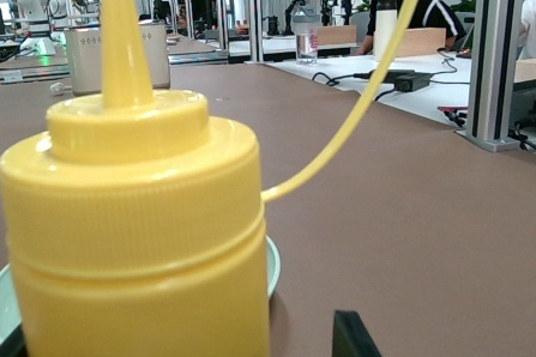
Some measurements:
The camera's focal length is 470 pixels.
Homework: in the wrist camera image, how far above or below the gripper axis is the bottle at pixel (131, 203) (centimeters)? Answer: 6.0 cm up
